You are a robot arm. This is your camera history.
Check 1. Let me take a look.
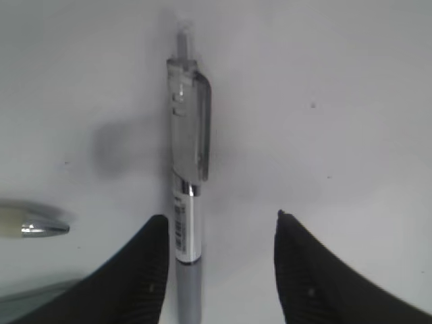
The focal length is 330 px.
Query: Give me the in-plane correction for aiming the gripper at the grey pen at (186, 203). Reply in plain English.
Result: Approximately 15 millimeters left and 5 millimeters up.
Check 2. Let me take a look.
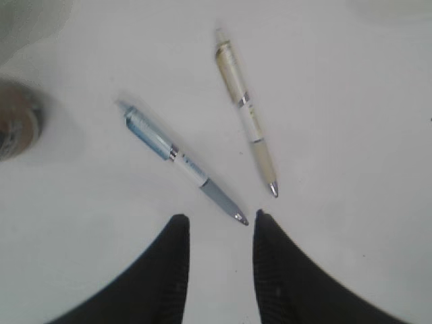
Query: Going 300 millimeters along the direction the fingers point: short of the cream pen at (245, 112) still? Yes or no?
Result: No
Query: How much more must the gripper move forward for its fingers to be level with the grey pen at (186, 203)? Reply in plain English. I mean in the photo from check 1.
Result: About 16 millimeters.
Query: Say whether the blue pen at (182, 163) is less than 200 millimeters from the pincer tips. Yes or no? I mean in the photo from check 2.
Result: Yes
